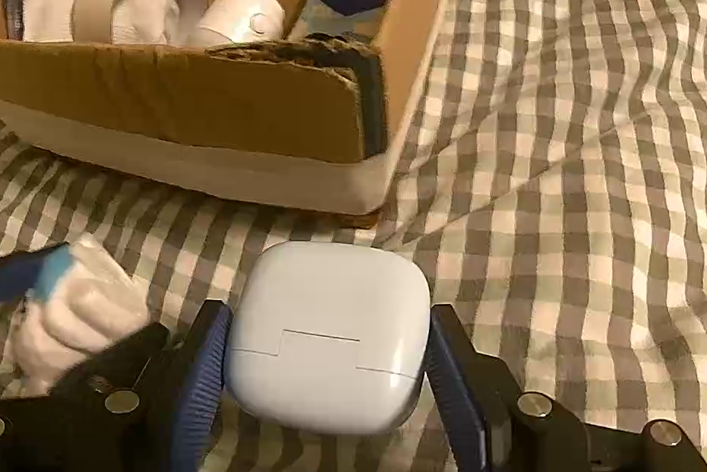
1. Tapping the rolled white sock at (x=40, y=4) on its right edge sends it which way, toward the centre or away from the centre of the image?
away from the centre
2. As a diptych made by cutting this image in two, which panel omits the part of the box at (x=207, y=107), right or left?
right
